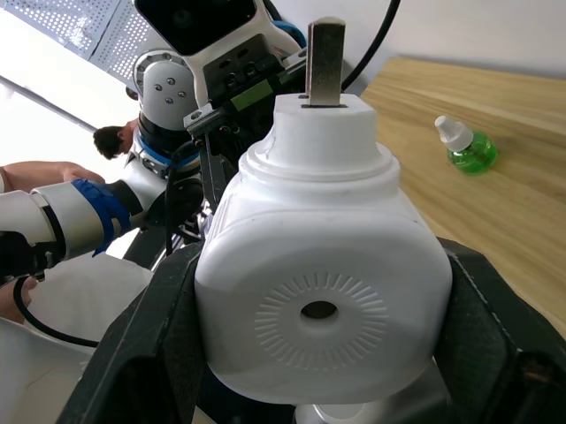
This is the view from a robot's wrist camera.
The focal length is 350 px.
The estimated depth of pixel [198, 261] from the camera is 8 cm.
Looking through the camera, pixel [257, 246] is about 7 cm away.
Seen from the camera, pixel [323, 238] lies at a depth of 7 cm.
Pixel [424, 97] is at a depth of 57 cm.
The camera is separated from pixel [242, 278] by 7 cm.
